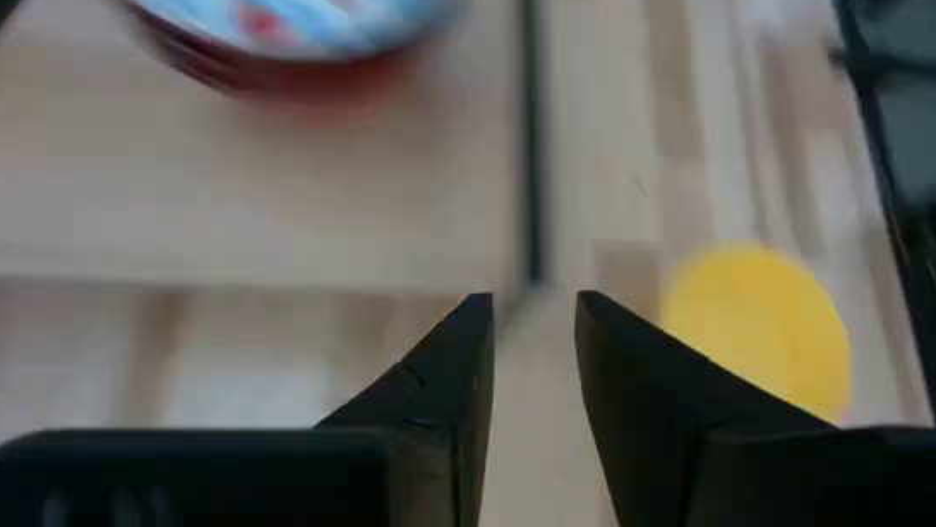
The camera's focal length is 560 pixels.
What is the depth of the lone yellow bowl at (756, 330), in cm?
33.4
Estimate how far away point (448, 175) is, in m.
0.240
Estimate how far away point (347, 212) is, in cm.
22.9
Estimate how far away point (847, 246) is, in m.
0.415
